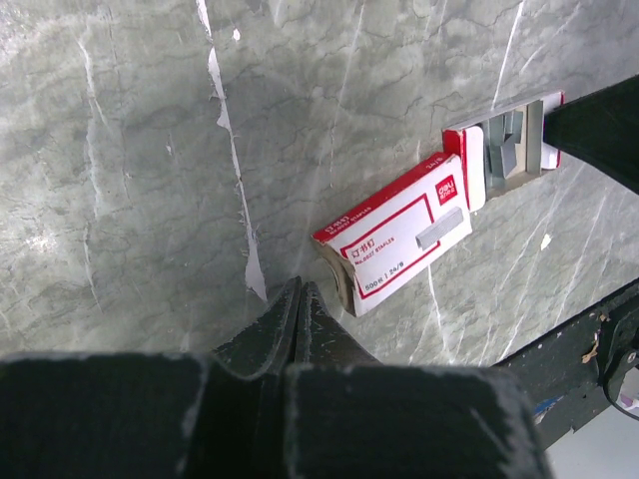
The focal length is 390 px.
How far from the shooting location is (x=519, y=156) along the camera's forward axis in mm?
184

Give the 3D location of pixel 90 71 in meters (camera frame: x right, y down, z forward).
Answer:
(-0.060, -0.045, 0.101)

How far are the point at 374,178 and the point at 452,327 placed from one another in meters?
0.10

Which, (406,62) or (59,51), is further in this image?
(406,62)

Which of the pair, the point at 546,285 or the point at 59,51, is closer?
the point at 59,51

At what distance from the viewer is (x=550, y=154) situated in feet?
0.62

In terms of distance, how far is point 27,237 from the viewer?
0.348 ft

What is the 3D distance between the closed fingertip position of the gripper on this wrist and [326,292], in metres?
0.02

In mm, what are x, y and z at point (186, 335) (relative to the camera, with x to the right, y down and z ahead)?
(-47, 33, 137)

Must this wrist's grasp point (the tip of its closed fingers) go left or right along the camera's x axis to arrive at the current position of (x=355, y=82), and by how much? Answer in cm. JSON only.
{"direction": "right", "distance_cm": 1.9}

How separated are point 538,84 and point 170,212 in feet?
0.58

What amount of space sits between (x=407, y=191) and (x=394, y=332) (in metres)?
0.07

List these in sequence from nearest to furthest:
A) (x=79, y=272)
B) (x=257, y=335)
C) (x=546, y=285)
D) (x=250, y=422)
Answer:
1. (x=250, y=422)
2. (x=257, y=335)
3. (x=79, y=272)
4. (x=546, y=285)

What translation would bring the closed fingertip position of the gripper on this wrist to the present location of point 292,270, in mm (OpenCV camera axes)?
(-4, -7, 1)

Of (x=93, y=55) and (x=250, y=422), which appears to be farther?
(x=93, y=55)

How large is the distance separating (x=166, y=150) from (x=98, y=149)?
0.02 meters

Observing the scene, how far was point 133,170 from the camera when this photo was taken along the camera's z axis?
0.372 ft

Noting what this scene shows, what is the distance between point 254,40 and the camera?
0.388 feet

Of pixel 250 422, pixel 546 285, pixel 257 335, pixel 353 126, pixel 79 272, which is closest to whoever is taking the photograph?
pixel 250 422

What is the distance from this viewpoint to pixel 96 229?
0.372 feet

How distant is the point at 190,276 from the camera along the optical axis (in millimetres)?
132

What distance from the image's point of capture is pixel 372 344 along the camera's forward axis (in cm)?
18.4

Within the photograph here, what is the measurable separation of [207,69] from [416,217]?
0.308 feet

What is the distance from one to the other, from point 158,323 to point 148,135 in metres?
0.06

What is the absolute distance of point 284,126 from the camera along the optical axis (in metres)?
0.13

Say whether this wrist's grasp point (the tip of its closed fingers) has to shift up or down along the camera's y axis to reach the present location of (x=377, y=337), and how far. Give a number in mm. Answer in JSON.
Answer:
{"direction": "down", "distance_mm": 27}

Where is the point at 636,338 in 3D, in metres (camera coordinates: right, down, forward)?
(0.260, 0.079, 0.315)
